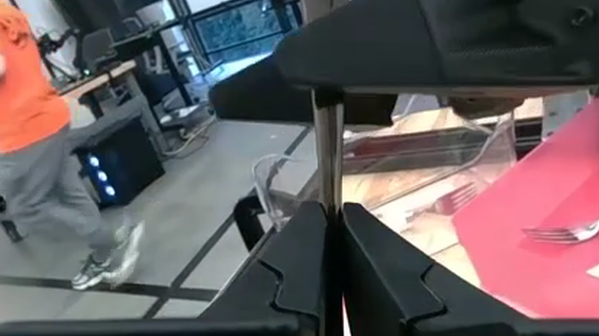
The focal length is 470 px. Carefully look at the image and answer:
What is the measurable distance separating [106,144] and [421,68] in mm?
3218

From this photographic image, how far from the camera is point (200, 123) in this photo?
412.0 centimetres

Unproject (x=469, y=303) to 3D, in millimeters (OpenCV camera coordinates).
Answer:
(22, 18, 63)

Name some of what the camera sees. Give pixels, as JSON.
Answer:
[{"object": "pale silver fork", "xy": [321, 125]}]

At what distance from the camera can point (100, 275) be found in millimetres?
2414

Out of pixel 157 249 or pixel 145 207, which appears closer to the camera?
pixel 157 249

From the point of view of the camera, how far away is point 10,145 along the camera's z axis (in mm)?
1953

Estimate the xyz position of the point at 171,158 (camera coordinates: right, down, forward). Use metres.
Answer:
(-1.016, -0.077, 3.707)

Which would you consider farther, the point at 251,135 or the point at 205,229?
the point at 251,135

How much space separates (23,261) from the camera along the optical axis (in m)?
2.931

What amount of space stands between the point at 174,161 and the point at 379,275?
3.670 m

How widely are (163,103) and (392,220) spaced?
410.0 cm

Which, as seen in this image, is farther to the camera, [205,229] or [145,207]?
[145,207]

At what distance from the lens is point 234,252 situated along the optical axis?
85.87 inches

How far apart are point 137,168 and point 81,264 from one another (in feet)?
2.708

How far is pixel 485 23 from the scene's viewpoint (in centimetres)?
10.1

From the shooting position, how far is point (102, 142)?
3.016 m

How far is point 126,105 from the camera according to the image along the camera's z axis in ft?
11.373
